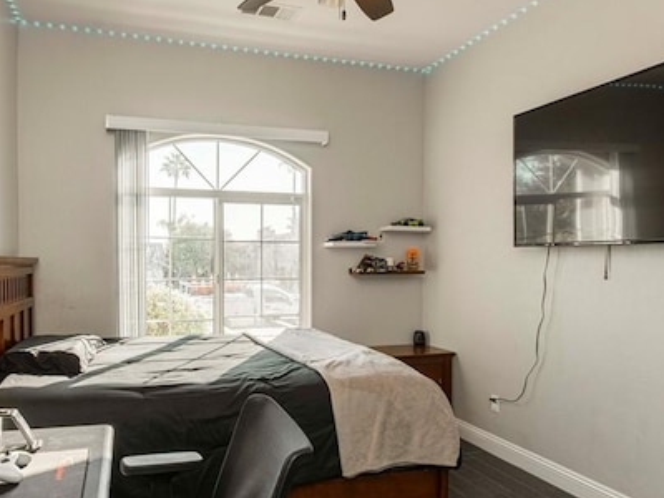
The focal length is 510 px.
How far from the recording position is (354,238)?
4.31 metres

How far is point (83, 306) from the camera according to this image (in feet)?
11.7

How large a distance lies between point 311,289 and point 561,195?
196 centimetres

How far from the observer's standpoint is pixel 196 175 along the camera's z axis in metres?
4.04

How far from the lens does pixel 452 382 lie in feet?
14.0

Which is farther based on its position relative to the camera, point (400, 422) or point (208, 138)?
point (208, 138)

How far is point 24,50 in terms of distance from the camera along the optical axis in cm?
343

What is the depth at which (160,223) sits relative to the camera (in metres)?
3.92

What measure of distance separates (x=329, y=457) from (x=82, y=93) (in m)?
3.09

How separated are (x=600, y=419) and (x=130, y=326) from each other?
309 cm

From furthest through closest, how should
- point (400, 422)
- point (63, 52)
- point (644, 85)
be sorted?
point (63, 52) > point (644, 85) > point (400, 422)

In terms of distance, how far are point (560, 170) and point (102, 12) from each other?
10.2 feet

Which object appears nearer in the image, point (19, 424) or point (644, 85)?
point (19, 424)

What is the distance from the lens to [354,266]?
4.46 m

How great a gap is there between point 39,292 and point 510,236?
339 cm

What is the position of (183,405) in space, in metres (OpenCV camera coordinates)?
(-0.62, 0.65, 2.01)

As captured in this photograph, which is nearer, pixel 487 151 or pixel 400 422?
pixel 400 422

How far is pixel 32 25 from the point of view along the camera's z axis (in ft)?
11.3

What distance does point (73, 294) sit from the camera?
3543 mm

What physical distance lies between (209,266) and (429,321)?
1.97 meters

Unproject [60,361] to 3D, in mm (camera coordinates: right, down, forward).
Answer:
(-1294, 533, 2246)

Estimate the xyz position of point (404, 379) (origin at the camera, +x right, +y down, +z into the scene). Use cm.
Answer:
(33, 61, 243)

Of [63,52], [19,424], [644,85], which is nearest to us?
[19,424]
